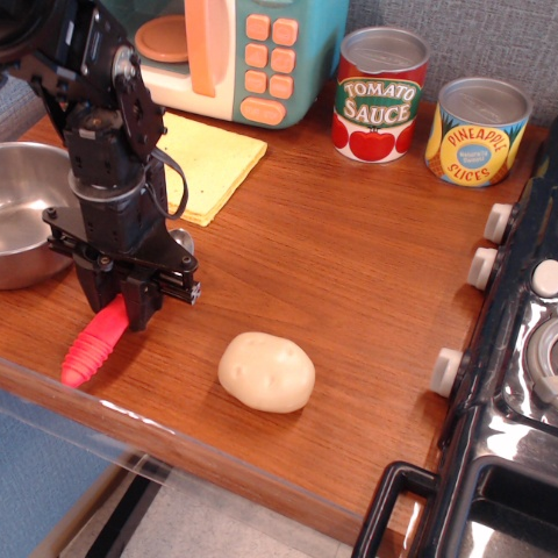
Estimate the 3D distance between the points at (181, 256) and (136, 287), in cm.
3.3
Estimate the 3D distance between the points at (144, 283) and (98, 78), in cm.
13.1
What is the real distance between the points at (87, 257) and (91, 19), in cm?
15.8
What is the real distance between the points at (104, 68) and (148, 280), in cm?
13.3
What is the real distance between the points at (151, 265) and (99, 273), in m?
0.040
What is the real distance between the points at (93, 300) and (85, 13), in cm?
19.3
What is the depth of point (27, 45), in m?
0.243
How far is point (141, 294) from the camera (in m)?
0.402
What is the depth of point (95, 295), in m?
0.428
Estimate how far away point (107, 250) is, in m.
0.393
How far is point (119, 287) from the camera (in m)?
0.449
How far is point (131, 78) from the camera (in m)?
0.322
